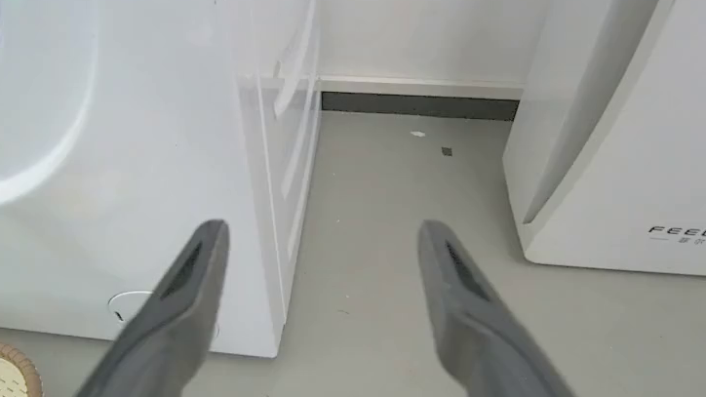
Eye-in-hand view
[request] Along the viewing direction, how far away is pixel (125, 111)?
Options: 22.9in | 32.4in | 11.5in | 16.3in
[reply] 11.5in
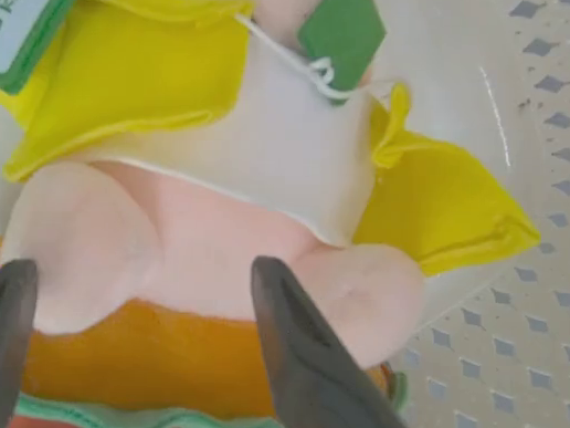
[request] Along the viewing direction, how far away is the toy at (206, 222)?
Options: 1.6in | 5.2in | 2.9in
[reply] 5.2in
